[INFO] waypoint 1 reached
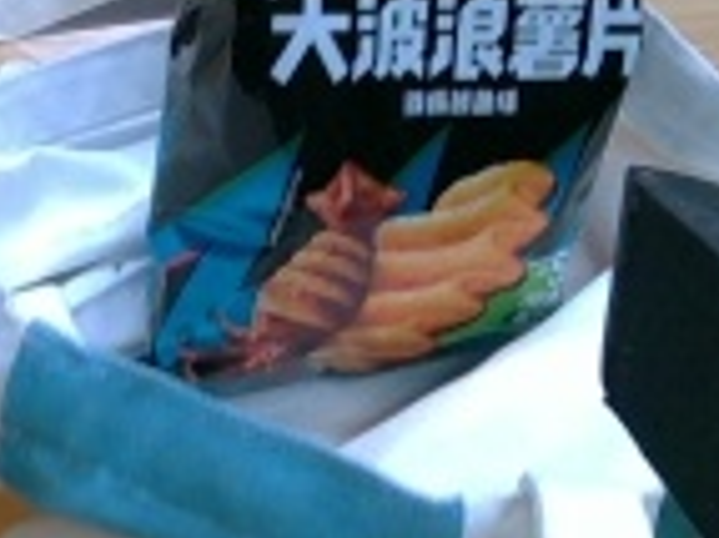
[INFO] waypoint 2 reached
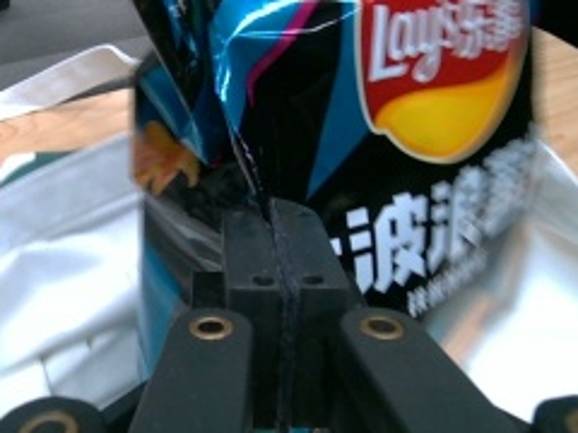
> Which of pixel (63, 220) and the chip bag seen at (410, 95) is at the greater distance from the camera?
pixel (63, 220)
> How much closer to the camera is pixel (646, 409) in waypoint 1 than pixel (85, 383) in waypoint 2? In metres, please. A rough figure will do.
0.10
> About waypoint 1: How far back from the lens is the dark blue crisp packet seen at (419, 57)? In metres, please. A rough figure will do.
0.29
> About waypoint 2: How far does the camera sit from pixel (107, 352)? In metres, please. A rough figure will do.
0.21
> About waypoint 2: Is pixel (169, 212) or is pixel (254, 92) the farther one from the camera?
pixel (169, 212)
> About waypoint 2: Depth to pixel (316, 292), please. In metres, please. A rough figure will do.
0.08
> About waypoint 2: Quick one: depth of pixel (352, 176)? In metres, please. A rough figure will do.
0.13
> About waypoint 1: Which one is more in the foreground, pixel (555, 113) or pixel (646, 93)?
pixel (555, 113)
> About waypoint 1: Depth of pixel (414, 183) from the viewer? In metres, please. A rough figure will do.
0.30
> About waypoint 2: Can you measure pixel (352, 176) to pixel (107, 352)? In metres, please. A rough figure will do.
0.14
